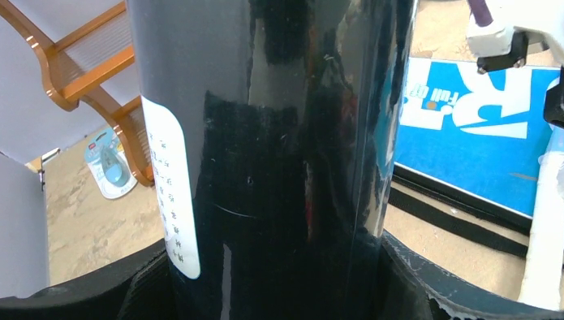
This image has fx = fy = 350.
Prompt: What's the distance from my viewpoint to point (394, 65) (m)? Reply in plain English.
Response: The camera sees point (394, 65) at a depth of 0.073 m.

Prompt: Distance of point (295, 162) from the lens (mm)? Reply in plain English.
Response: Point (295, 162) appears at a camera distance of 70 mm.

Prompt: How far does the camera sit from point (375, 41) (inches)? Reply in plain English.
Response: The z-distance from the camera to point (375, 41) is 2.6 in.

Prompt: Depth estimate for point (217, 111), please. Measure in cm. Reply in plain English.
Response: Relative to the camera, point (217, 111) sits at a depth of 6.8 cm.

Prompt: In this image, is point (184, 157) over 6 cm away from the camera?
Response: yes

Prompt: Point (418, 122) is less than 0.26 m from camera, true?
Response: no

